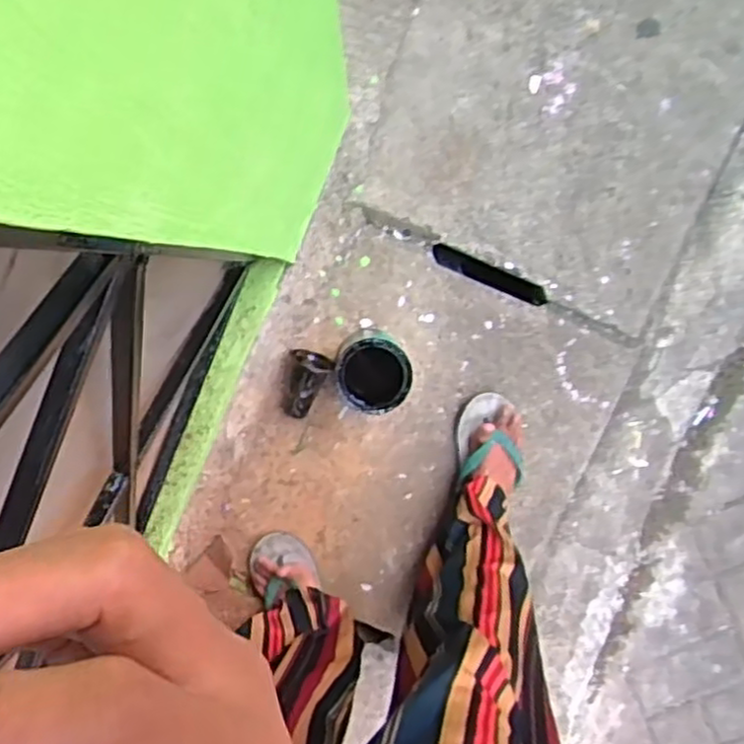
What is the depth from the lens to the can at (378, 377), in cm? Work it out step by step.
Edges: (373, 329), (373, 414)
Actual size across the line of sight ≈ 12.0 cm
Apparent size = 414 - 329 = 85 px
Focal length ≈ 740 px
Depth = focal length * actual size / apparent size = 740 * 12.0 / 85 = 104.5 cm
